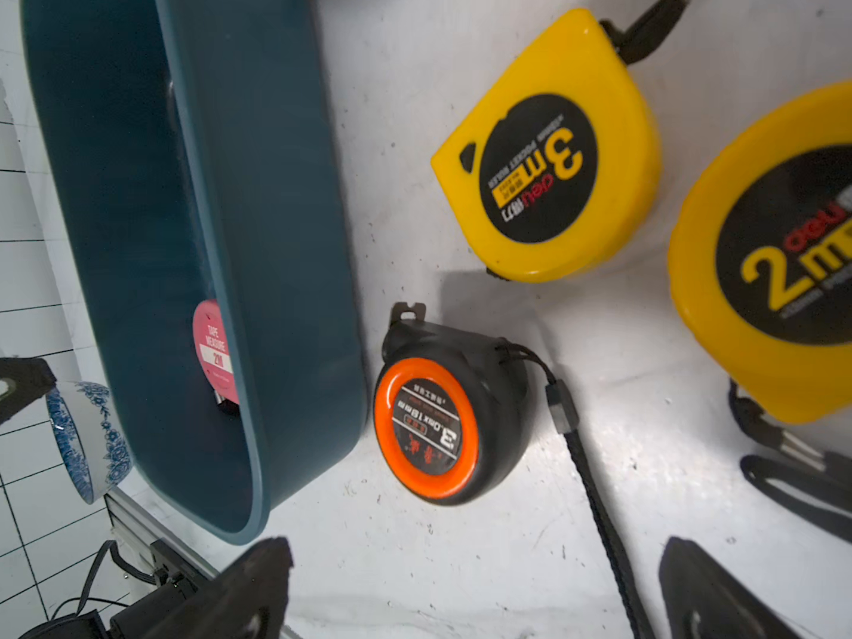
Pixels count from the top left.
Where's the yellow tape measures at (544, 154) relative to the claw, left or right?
It's right for the yellow tape measures at (544, 154).

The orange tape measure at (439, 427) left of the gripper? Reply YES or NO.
YES

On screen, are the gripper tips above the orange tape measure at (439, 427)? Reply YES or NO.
NO.

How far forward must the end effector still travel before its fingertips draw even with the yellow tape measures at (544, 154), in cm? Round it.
5 centimeters more.

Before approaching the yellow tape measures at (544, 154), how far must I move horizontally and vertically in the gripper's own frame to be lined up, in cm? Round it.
Move the gripper 2 centimeters right and 8 centimeters up.

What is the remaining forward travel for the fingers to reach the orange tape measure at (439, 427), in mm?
41 millimeters from the fingertips.

